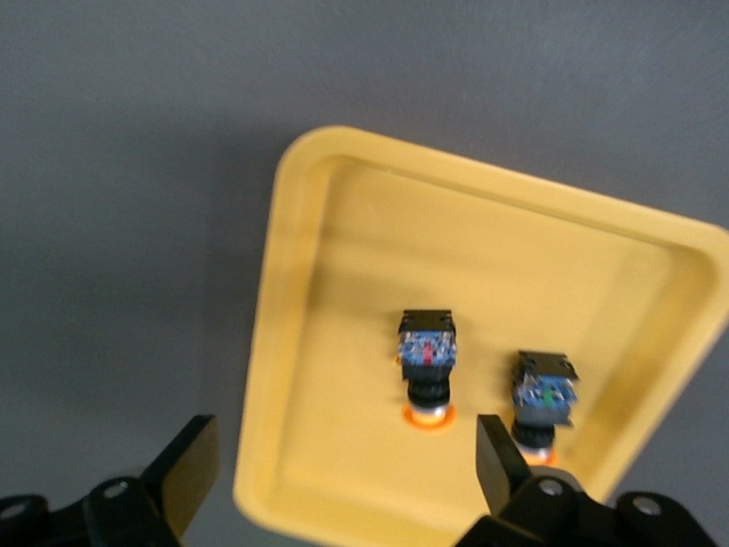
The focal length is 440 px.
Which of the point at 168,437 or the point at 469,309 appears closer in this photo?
the point at 469,309

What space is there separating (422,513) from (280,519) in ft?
0.396

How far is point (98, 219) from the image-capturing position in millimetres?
306

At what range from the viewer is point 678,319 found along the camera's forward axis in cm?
26.0

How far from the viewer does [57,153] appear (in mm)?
290

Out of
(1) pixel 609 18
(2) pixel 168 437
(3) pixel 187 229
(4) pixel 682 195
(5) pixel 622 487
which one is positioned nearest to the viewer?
(1) pixel 609 18

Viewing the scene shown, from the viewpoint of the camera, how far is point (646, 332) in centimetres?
27.9

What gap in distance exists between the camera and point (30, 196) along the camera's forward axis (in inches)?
12.02

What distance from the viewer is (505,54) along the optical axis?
23.3 centimetres

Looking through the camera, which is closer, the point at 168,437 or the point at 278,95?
the point at 278,95

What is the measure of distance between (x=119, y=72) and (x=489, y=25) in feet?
0.710

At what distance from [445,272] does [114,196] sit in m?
0.229

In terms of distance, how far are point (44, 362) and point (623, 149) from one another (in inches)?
17.89

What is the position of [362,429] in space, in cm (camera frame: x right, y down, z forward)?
(-0.4, 12.1, 34.7)

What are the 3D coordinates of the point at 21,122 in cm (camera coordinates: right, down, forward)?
(-22.6, -10.0, 28.5)

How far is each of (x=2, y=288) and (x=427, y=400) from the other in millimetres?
337

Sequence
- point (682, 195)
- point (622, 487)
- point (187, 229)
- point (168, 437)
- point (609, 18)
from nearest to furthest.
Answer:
point (609, 18) < point (682, 195) < point (187, 229) < point (622, 487) < point (168, 437)

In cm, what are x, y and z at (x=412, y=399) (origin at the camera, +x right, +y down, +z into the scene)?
(3.0, 8.3, 29.5)

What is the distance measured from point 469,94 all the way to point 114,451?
41.9 cm

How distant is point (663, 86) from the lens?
22.9 cm

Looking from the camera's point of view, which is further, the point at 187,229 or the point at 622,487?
the point at 622,487

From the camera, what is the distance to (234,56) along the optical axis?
0.824 ft

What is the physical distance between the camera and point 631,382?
0.286m
